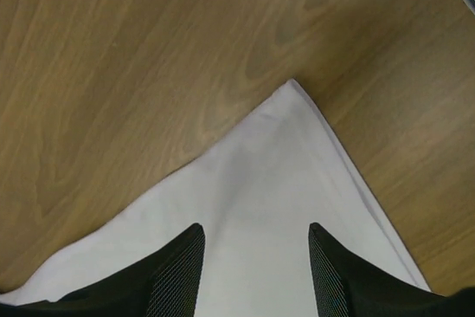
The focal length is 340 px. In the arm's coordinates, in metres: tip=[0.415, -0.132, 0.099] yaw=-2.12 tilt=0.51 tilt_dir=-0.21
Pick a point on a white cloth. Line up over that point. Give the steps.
White cloth: pixel (279, 175)
Spot straight below the gripper: (281, 168)
Gap right in the image ~ -0.001 m
Gap up in the image ~ -0.005 m
Image right, in the arm's axes = (cos(yaw), sin(yaw)) = (cos(-2.12), sin(-2.12)) = (-0.522, -0.853)
Image up, in the arm's axes = (-sin(yaw), cos(yaw)) = (0.853, -0.522)
Move = gap right * image right + gap up * image up = -0.001 * (-0.522, -0.853) + (-0.005) * (0.853, -0.522) = (-0.004, 0.003) m
Goal = tip + move = (0.415, -0.132) + (-0.004, 0.003) = (0.411, -0.129) m
Distance to move = sqrt((-0.004)**2 + 0.003**2) = 0.005 m
Lined up before moving (within 0.02 m)? 0.005 < 0.02, so yes
